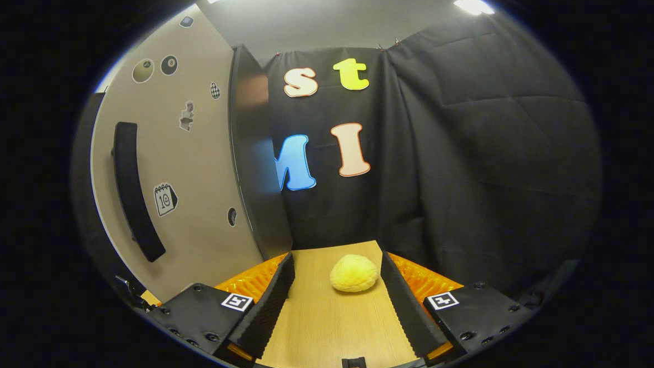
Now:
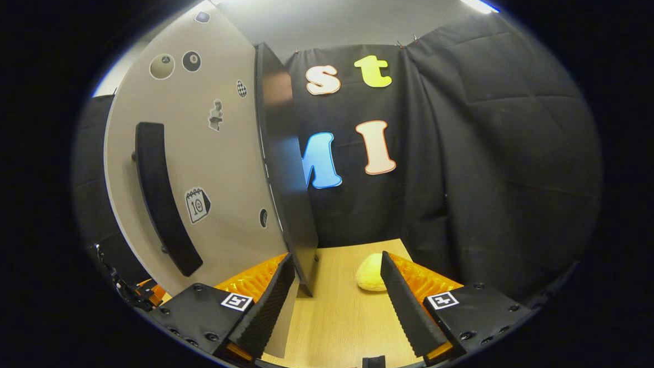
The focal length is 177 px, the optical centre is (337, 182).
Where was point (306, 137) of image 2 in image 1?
[281, 139]
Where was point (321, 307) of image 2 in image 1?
[297, 307]
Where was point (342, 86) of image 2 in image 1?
[319, 89]
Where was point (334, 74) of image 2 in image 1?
[312, 76]
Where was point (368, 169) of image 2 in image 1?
[342, 171]
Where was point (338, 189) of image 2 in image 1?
[311, 191]
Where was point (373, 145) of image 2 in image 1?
[347, 148]
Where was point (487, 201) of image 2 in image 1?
[463, 202]
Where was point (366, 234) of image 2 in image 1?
[341, 236]
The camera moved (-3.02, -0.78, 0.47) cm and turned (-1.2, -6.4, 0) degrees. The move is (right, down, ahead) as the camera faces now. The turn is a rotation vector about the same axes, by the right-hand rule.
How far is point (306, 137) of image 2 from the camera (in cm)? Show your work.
Same point in image 1: (281, 139)
Lens distortion: too large to triangulate
Depth by eye ~ 83.8 cm
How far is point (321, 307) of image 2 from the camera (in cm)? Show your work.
Same point in image 1: (297, 307)
Lens distortion: too large to triangulate
Depth by eye ~ 43.0 cm
